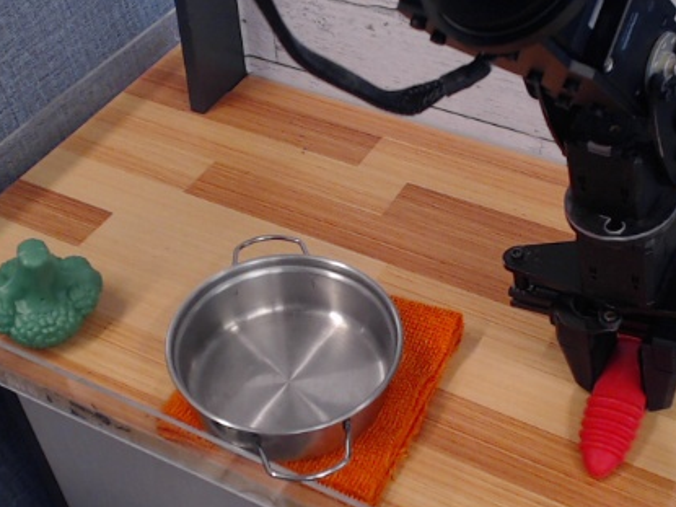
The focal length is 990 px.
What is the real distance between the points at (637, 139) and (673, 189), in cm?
3.7
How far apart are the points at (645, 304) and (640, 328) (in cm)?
2.5
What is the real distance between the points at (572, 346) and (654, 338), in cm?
3.6
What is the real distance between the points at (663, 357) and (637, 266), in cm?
4.8
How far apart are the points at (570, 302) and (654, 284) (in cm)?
4.4
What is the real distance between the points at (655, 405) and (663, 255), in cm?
7.8
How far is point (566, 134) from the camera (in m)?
0.349
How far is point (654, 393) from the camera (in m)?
0.413
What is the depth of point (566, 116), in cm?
34.4
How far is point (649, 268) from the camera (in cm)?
36.2
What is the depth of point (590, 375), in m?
0.427
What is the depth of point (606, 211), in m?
0.350
